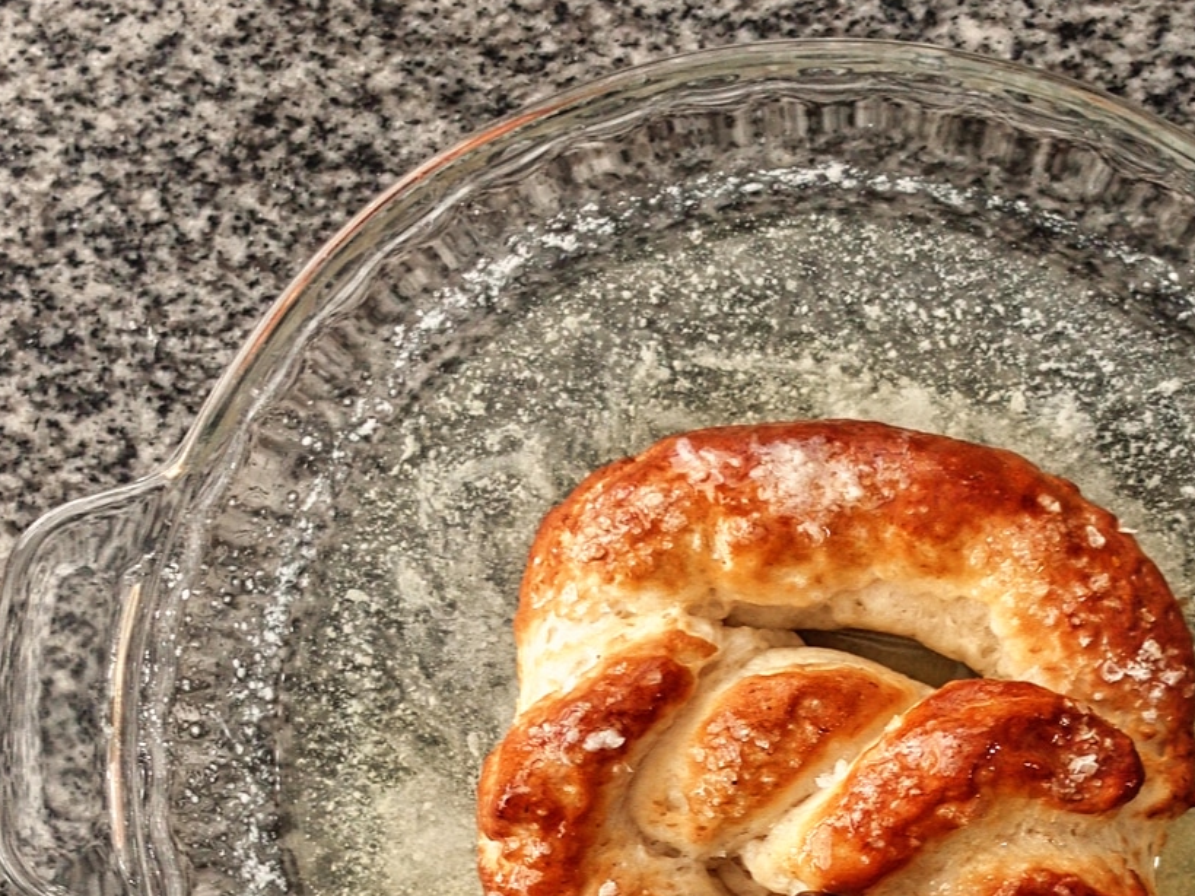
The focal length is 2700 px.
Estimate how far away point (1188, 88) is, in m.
0.534
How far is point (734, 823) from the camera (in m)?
0.463
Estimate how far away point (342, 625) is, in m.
0.524
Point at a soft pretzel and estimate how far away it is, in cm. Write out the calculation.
Pixel: (836, 758)
Opposite edges: (479, 820), (1194, 695)
Apparent size = sqrt((1194 - 479)^2 + (820 - 695)^2) = 726 px
Actual size: about 12.5 cm
Depth = focal length * actual size / apparent size = 2700 * 12.5 / 726 = 46.5 cm
